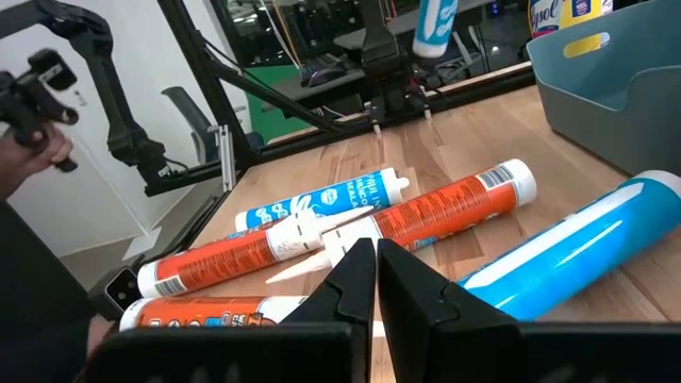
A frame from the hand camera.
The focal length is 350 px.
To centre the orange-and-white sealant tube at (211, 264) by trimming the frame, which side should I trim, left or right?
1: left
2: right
2
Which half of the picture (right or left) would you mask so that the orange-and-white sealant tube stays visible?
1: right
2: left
1
